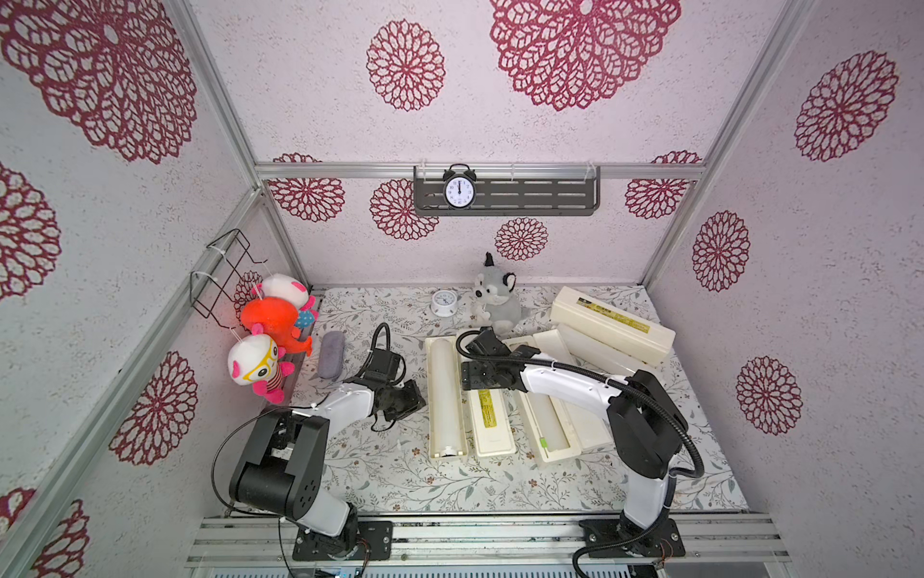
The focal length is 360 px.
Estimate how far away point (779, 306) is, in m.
0.77
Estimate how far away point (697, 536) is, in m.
0.77
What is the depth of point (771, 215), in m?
0.79
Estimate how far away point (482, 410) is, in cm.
84.8
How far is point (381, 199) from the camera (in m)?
1.03
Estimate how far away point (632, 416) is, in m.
0.48
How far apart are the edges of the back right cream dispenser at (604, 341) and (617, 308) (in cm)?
10.5
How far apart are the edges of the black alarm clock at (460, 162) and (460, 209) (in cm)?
12.3
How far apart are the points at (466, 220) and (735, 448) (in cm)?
93.2
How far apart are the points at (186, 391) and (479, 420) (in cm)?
62.4
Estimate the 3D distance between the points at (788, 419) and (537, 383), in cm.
57.0
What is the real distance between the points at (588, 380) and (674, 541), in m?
0.49
